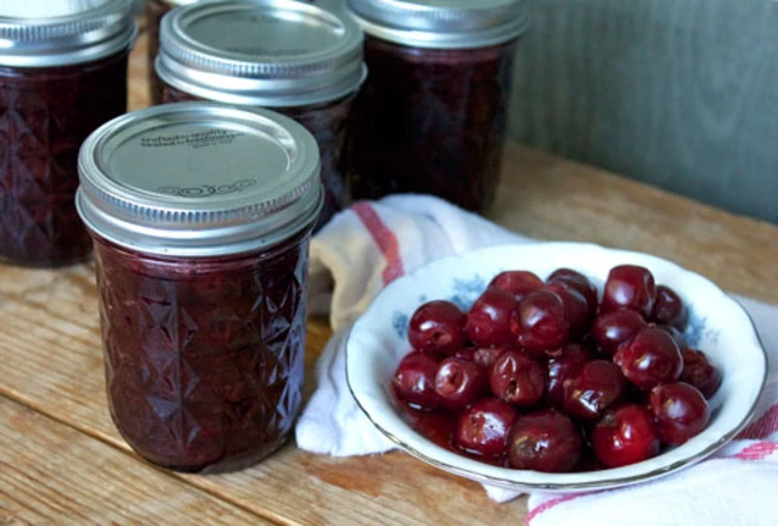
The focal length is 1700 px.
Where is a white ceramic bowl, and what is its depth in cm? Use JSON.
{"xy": [543, 258], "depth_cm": 60.6}
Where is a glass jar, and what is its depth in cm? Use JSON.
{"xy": [201, 277], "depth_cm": 49.7}
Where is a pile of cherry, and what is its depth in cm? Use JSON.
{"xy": [561, 372], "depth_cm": 53.9}
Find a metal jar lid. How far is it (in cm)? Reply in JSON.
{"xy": [199, 180], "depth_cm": 51.0}
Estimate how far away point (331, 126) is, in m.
0.618
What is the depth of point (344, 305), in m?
0.614
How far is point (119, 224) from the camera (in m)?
0.495
